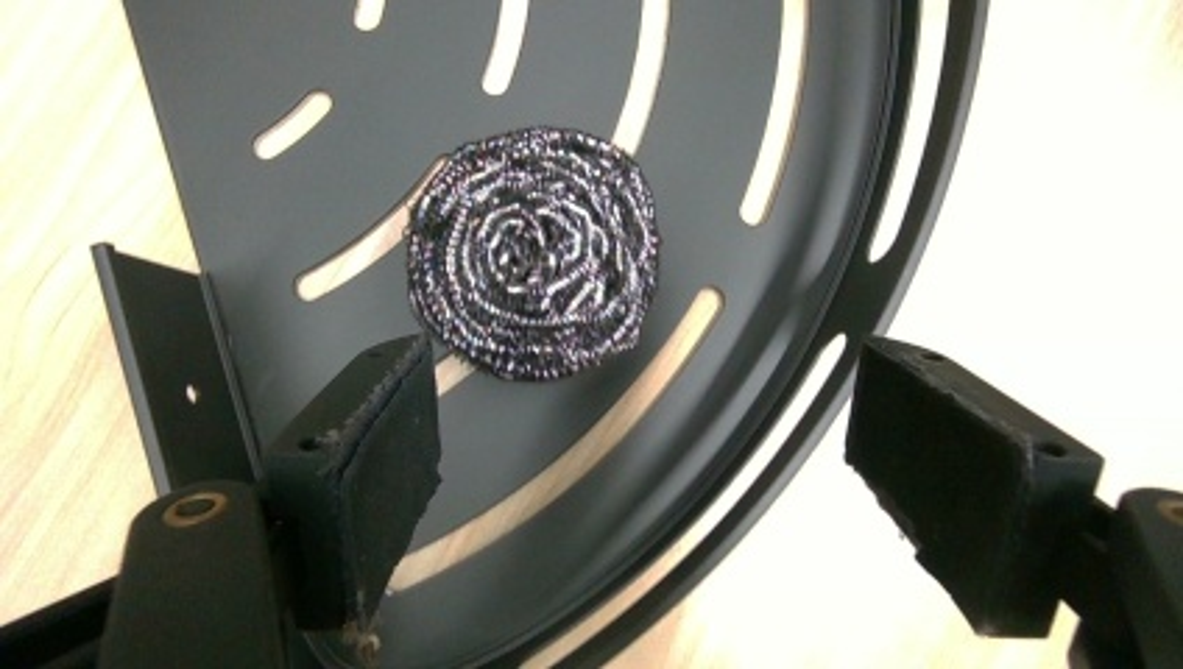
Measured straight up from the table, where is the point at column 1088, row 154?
0.0 inches
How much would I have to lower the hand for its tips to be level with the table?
2.1 inches
